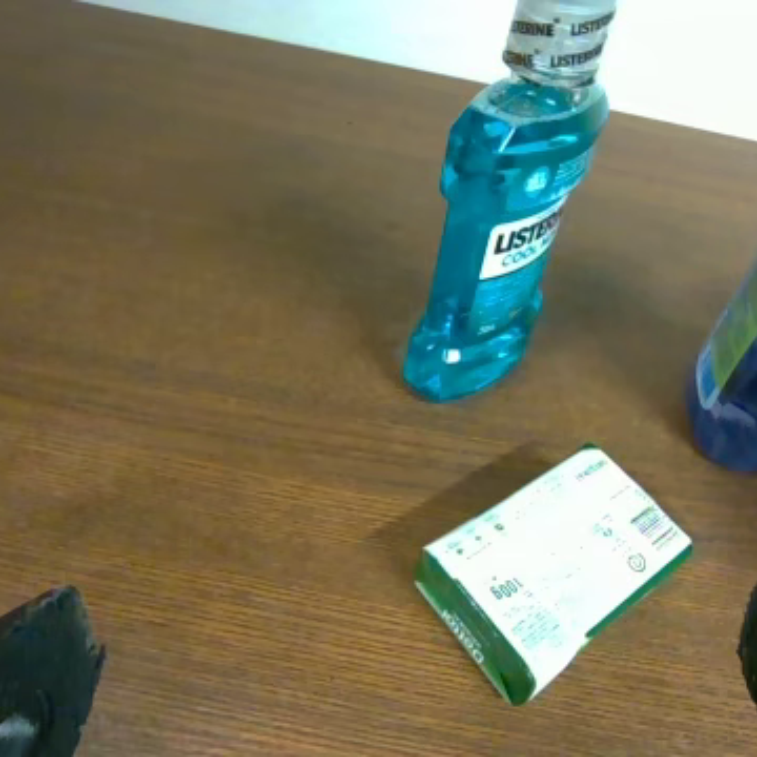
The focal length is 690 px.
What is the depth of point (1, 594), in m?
0.224
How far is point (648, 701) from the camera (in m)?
0.234
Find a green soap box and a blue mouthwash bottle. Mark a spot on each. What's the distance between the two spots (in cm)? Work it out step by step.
Green soap box: at (530, 577), depth: about 22.7 cm
Blue mouthwash bottle: at (524, 133), depth: about 22.8 cm
Difference in the image plane: about 14.8 cm
Depth difference = 22.8 - 22.7 = 0.1 cm
Straight-line distance = sqrt(difference in the image plane^2 + depth difference^2) = sqrt(14.8^2 + 0.1^2) = 14.8 cm
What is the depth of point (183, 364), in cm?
30.6
